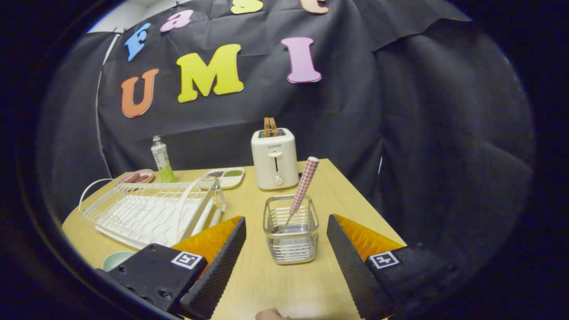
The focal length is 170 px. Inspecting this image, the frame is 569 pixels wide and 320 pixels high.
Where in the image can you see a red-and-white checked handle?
(304,184)

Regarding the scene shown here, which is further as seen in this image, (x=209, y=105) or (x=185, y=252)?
(x=209, y=105)

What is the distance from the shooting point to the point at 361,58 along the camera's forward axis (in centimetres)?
66.4

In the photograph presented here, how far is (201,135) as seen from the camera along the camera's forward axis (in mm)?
725

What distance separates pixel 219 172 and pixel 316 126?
1.612 ft

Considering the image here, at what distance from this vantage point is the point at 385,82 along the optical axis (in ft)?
2.132

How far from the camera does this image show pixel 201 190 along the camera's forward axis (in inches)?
18.82

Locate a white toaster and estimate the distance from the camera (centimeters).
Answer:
(274, 158), 43.9 centimeters

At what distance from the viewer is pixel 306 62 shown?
66.8 cm

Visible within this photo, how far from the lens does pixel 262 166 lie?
451mm

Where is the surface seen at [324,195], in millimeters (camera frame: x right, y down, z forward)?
(101, 105, 415)

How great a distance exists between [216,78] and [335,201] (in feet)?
2.506

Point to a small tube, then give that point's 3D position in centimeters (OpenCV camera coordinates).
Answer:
[162, 161], at (-45.3, 0.9, 50.2)

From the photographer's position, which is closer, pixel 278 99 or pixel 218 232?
pixel 218 232

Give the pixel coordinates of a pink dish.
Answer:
(139,175)

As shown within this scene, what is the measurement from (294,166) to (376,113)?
622mm

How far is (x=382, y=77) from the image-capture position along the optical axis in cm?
66.3

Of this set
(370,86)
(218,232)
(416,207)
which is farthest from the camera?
(370,86)

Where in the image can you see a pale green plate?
(116, 259)

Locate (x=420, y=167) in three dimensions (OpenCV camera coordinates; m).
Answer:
(0.551, 0.043, 0.511)

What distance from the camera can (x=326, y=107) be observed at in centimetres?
74.6

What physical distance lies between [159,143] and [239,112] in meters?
0.390

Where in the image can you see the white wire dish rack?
[152, 211]
